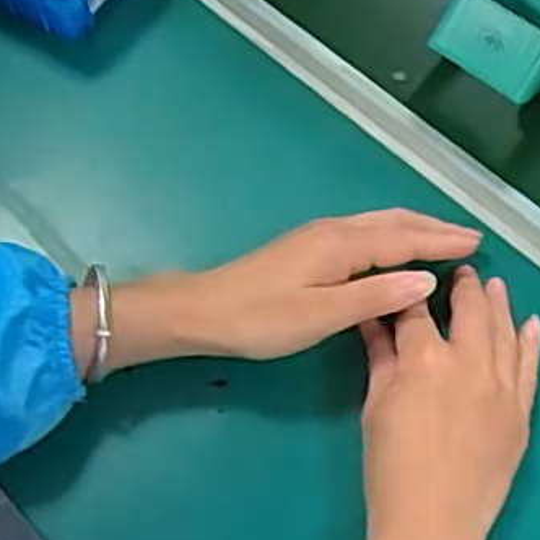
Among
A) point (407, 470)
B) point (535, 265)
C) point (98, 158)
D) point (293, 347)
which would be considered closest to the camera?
point (407, 470)

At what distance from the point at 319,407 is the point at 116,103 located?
0.252 meters

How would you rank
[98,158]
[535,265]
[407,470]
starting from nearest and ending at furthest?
[407,470], [535,265], [98,158]

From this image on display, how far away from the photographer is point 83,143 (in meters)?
0.619

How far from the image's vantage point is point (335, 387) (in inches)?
20.02

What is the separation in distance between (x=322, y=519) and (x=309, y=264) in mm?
130

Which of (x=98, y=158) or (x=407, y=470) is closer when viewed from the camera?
(x=407, y=470)

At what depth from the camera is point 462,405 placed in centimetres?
43.9

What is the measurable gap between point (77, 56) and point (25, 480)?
0.280 metres

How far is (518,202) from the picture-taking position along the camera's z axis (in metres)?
0.575

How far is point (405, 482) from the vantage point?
17.20 inches

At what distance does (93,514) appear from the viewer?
19.00 inches

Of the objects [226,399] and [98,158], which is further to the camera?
[98,158]

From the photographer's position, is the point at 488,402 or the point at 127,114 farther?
the point at 127,114

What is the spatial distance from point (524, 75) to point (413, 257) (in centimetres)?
16.9

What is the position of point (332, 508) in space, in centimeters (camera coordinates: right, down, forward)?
(3.2, 12.1, 49.1)

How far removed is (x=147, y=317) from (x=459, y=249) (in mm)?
175

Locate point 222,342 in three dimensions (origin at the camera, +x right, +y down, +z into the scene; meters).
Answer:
(-0.024, 0.036, 0.479)

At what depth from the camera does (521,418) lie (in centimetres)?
47.2

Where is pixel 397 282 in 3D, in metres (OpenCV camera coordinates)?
(0.065, 0.006, 0.485)

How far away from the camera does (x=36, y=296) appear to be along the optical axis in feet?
1.497

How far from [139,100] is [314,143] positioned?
0.121 m

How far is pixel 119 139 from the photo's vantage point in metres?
0.620
